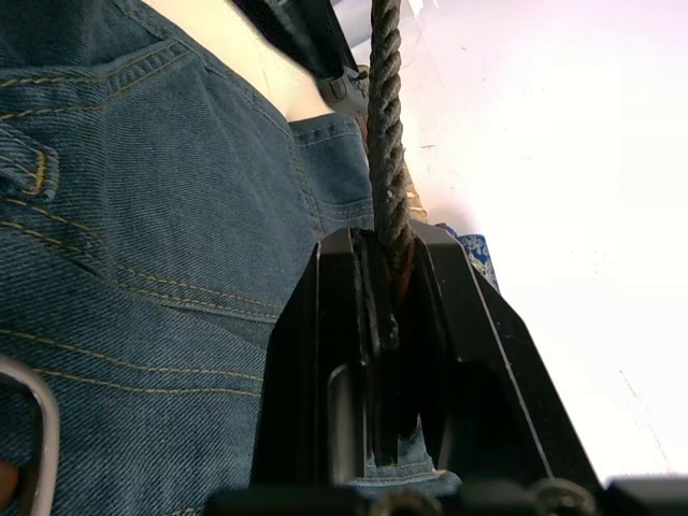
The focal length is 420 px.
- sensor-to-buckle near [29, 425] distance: 86 millimeters
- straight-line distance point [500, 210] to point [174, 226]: 560 millimeters
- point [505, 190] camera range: 633 millimeters
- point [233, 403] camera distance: 147 millimeters
